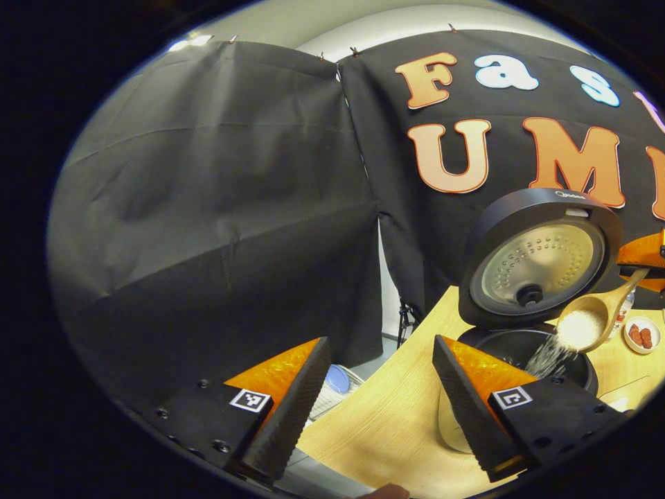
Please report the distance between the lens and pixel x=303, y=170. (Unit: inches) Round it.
29
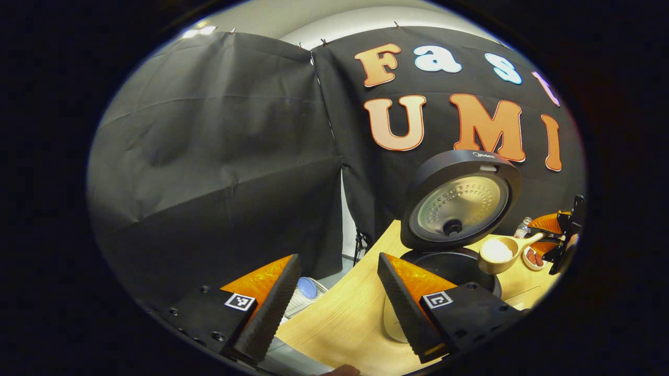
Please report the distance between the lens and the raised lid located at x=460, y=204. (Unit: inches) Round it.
9
